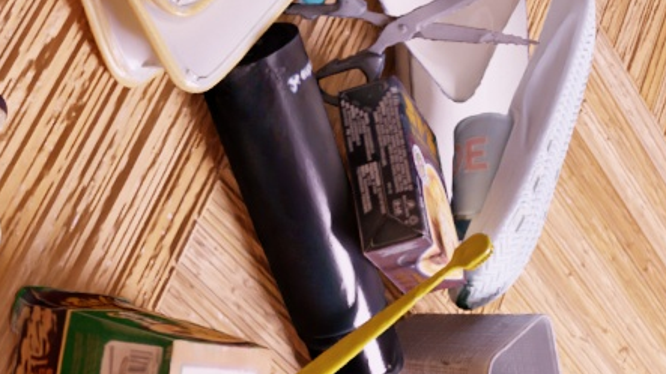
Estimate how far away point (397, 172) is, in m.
0.872
